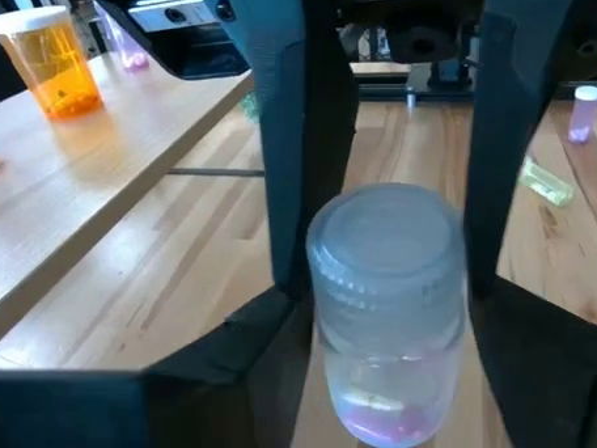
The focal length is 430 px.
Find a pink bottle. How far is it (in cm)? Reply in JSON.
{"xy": [587, 93], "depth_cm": 47.0}
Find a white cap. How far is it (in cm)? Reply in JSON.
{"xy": [28, 20], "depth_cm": 26.7}
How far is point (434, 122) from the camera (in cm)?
58.0
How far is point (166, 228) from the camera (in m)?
0.433
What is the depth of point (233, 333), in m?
0.069
